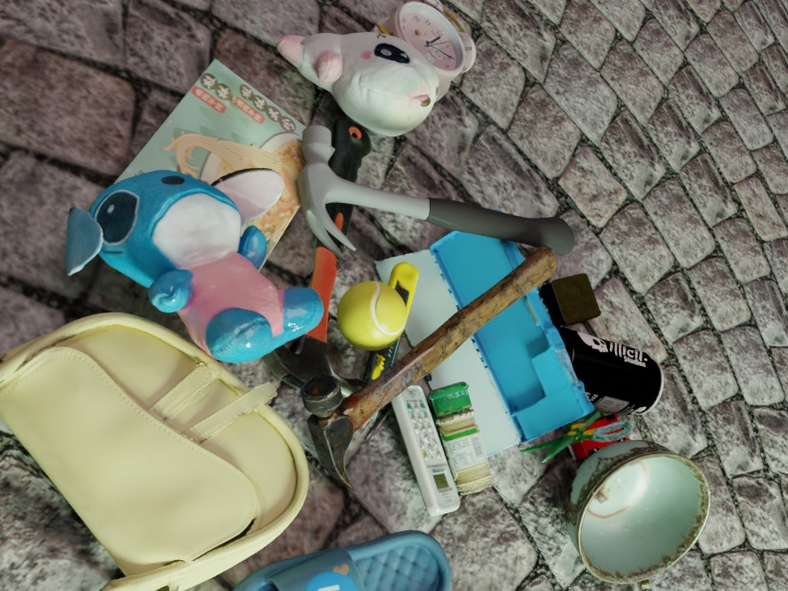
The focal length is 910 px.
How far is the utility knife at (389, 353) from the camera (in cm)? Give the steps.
Edge pixels: (409, 264), (371, 428)
Actual span parallel to the image plane ~ 16.9 cm
Span in the image = sqrt((409 - 371)**2 + (428 - 264)**2) = 168 px
Distance from the camera = focal length * actual span / span in the image = 910 * 16.9 / 168 = 91.5 cm
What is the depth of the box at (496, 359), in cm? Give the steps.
Edge pixels: (440, 238), (533, 440)
Actual span parallel to the image plane ~ 23.6 cm
Span in the image = sqrt((533 - 440)**2 + (440 - 238)**2) = 222 px
Distance from the camera = focal length * actual span / span in the image = 910 * 23.6 / 222 = 96.7 cm
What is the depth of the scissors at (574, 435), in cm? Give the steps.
Edge pixels: (523, 452), (621, 415)
Actual span parallel to the image plane ~ 11.3 cm
Span in the image = sqrt((621 - 523)**2 + (452 - 415)**2) = 105 px
Distance from the camera = focal length * actual span / span in the image = 910 * 11.3 / 105 = 97.9 cm
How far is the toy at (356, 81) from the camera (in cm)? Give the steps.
Edge pixels: (285, 35), (398, 135)
Actual span parallel to the image plane ~ 16.5 cm
Span in the image = sqrt((398 - 285)**2 + (135 - 35)**2) = 151 px
Distance from the camera = focal length * actual span / span in the image = 910 * 16.5 / 151 = 99.4 cm
